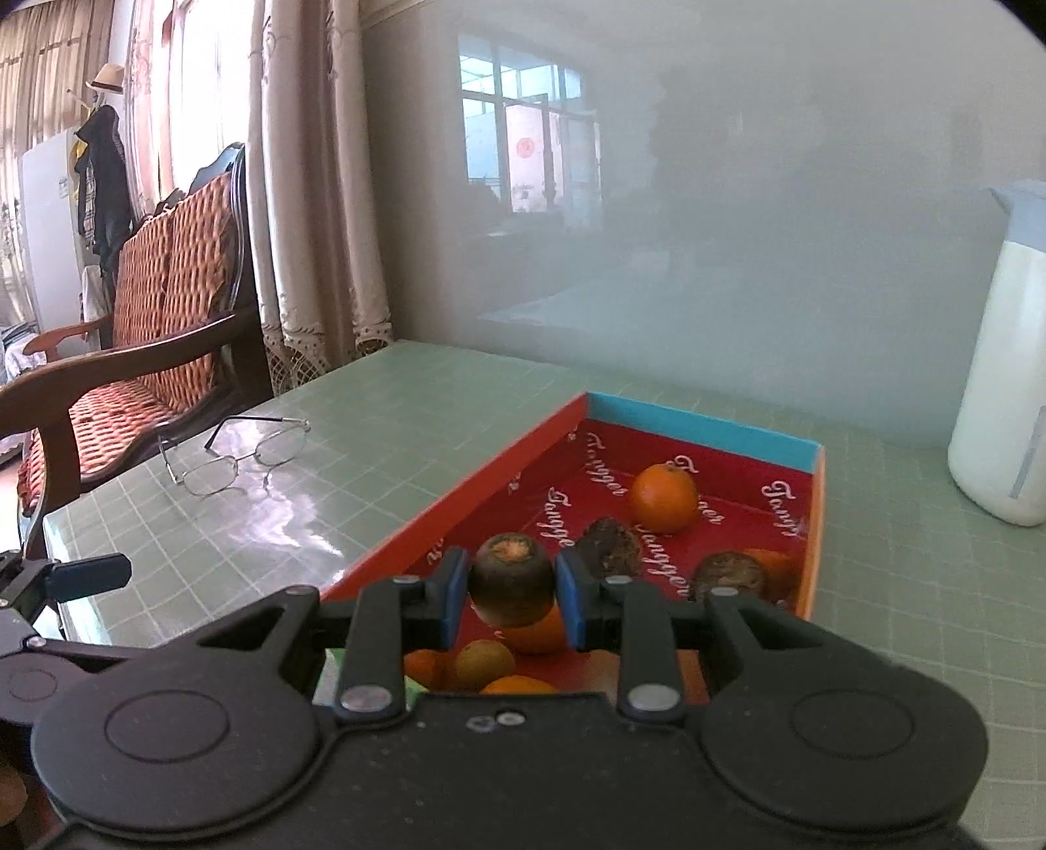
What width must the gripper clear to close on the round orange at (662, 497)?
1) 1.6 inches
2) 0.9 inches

1

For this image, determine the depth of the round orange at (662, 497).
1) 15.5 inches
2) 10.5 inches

2

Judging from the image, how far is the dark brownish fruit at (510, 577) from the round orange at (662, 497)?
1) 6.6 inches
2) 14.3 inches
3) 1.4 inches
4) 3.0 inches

1

